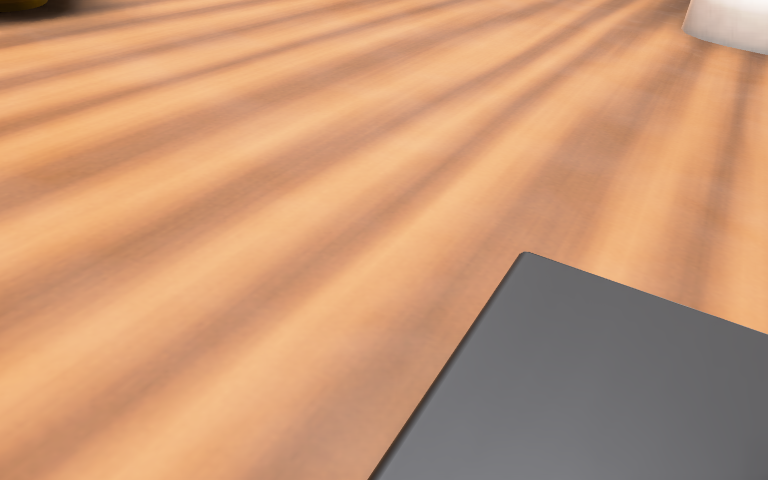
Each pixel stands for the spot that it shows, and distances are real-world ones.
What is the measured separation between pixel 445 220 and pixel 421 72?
153mm

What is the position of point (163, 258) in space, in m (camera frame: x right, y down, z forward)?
(-0.056, 0.005, 0.166)

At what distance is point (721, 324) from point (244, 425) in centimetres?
9.3

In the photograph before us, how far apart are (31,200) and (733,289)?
0.652 ft

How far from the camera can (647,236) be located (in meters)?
0.21

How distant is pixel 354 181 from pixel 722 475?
146mm

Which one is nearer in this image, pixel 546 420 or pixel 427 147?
pixel 546 420

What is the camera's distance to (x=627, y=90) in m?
0.35

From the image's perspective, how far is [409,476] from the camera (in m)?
0.09

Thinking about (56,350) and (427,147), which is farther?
(427,147)

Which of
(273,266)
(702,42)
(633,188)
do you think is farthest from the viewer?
(702,42)

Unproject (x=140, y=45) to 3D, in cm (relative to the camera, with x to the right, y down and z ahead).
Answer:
(-11.7, -9.3, 31.5)

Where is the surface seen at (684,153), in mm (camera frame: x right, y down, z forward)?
(127, -36, 277)

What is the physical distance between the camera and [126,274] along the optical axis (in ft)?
0.52

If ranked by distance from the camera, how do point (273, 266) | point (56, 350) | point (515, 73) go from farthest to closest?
point (515, 73) → point (273, 266) → point (56, 350)

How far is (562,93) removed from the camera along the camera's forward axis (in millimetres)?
330

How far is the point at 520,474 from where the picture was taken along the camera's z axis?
89 mm

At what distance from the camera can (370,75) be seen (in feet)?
1.04

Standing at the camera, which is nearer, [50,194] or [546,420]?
[546,420]

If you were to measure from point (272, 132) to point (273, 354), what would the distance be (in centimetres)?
12.3

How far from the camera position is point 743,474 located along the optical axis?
0.09 meters

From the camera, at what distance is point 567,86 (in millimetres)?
342
